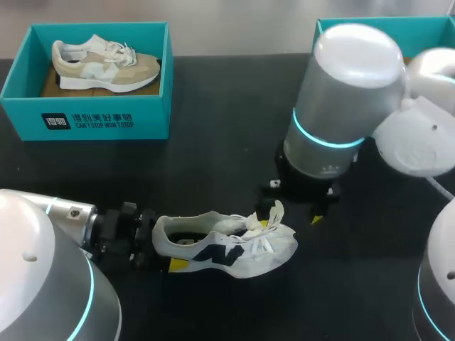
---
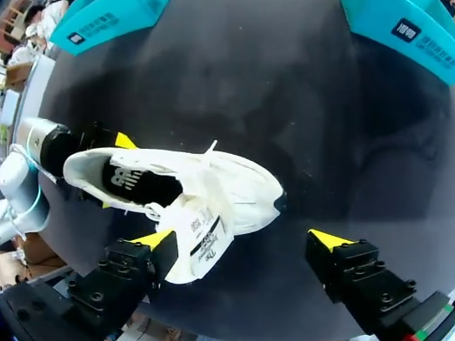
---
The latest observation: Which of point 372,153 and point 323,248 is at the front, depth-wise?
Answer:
point 323,248
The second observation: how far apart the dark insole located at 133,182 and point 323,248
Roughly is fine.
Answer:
249 millimeters
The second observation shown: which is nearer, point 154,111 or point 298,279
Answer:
point 298,279
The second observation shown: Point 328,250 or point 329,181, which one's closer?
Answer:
point 328,250
